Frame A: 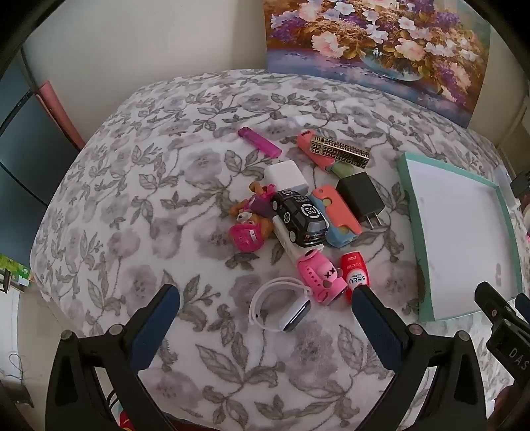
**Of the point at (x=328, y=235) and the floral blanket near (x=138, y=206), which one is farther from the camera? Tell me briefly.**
The floral blanket near (x=138, y=206), it's more distant.

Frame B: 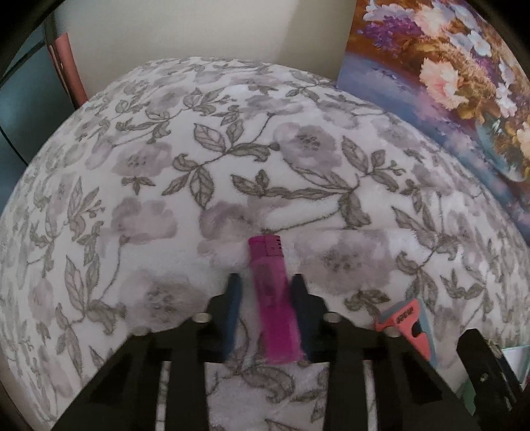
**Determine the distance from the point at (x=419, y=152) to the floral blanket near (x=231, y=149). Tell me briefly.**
Roughly 0.232 metres.

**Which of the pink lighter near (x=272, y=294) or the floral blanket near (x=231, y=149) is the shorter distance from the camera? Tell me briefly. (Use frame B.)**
Should be the pink lighter.

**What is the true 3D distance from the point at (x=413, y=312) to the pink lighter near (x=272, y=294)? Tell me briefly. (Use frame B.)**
Roughly 0.096 metres in a straight line.

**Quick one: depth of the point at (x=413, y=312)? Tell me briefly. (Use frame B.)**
0.098 metres.

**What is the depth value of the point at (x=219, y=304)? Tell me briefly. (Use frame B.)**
It's 0.091 metres away.

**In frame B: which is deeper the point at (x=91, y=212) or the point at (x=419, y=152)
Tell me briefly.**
Looks like the point at (x=419, y=152).

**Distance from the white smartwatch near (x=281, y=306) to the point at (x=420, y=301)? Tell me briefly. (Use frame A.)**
My estimate is 0.163 metres.

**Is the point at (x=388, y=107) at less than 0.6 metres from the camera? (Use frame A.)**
Yes

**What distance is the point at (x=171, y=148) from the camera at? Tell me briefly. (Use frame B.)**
Depth: 0.177 metres.

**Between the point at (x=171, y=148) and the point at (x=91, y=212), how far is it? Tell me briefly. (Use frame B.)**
About 0.105 metres, straight-line.

